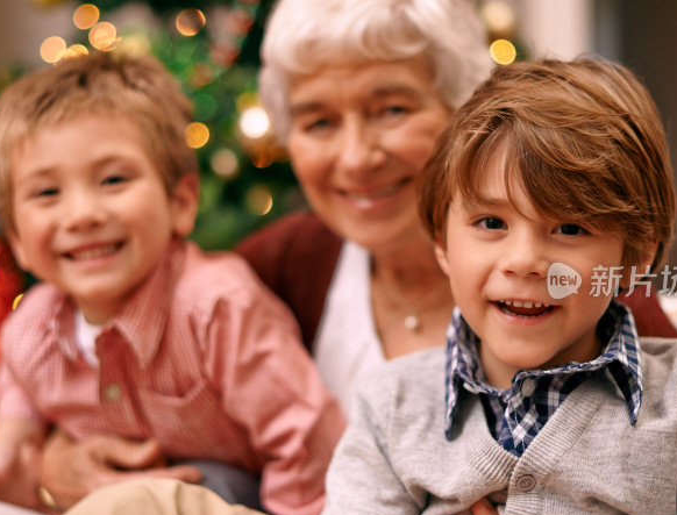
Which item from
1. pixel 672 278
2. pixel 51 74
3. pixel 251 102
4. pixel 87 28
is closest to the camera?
pixel 672 278

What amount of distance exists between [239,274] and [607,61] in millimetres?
690

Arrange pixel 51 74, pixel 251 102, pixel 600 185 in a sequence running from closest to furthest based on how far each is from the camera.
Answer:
1. pixel 600 185
2. pixel 51 74
3. pixel 251 102

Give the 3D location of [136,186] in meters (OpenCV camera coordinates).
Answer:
(-0.32, -0.11, 1.35)

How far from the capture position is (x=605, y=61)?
107cm

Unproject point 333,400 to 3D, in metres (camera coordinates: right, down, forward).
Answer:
(-0.01, 0.24, 1.39)

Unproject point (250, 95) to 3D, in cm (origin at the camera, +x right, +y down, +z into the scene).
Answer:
(-23, -43, 227)

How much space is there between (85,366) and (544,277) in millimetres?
857

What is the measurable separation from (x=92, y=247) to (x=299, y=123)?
422mm

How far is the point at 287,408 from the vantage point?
4.46 feet

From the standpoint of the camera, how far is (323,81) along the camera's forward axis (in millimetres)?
1440

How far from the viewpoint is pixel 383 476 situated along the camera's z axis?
1056 mm

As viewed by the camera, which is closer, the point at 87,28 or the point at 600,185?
the point at 600,185

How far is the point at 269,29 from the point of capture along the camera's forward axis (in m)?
1.54

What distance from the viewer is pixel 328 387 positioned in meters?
1.55

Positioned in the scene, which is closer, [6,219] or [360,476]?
[360,476]

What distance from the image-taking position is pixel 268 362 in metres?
1.36

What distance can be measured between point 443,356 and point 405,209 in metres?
0.39

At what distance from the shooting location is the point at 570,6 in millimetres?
3120

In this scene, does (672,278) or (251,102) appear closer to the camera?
(672,278)

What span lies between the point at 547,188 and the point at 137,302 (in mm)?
743

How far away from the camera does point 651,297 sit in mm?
1278

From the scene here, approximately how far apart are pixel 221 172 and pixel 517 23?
0.96 metres
